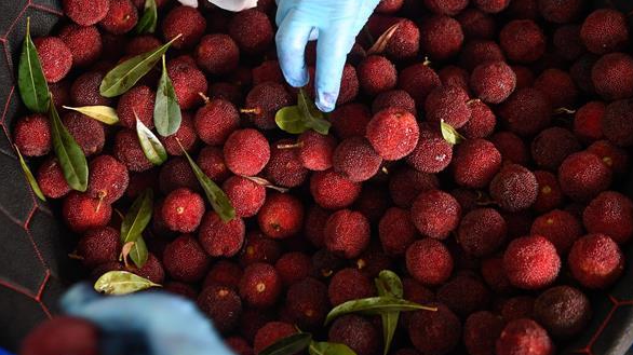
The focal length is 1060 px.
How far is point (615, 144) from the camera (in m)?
0.634
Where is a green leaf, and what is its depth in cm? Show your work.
Location: (374, 306)
Edges: (328, 312), (434, 308)
Apparent size = √((434 - 328)² + (312 - 308)²) = 106 px
Physical size ≈ 6.1 cm
Depth = focal length · physical size / apparent size = 1060 · 6.1 / 106 = 61.0 cm
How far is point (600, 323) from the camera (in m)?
0.575
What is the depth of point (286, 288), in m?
0.649
